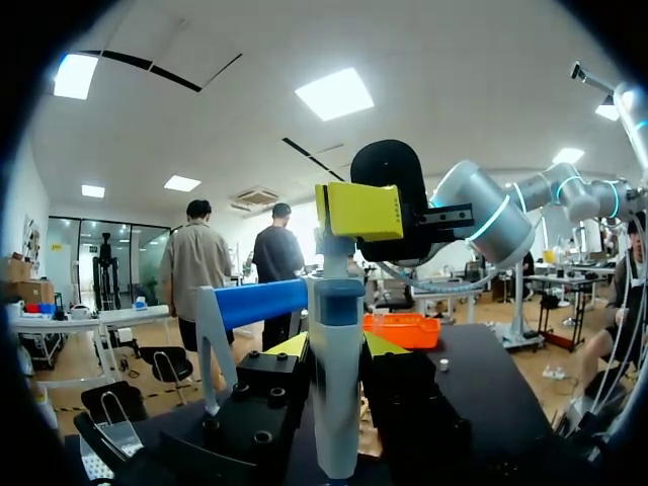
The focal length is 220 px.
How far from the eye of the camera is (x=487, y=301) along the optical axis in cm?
375.1

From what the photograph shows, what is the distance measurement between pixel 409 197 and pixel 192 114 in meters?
2.486

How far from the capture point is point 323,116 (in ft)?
6.342

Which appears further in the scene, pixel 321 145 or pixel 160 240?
pixel 160 240

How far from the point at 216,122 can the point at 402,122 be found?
213.2cm

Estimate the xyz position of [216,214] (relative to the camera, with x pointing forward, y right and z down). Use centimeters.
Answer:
(464.6, -289.4, -96.2)

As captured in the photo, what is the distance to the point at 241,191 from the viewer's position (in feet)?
12.722

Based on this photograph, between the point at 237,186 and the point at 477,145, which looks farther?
the point at 237,186

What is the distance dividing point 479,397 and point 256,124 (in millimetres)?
2711

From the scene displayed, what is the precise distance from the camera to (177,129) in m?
1.639

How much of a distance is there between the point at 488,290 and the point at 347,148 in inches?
162.64

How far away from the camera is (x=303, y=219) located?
5763 millimetres

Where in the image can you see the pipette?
[335,375]

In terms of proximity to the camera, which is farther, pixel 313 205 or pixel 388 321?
pixel 313 205

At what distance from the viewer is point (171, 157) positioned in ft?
6.973

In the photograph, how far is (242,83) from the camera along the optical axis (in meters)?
1.333

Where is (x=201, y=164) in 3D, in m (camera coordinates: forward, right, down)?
(2.559, -1.968, -1.322)

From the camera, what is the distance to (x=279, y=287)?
43.5cm
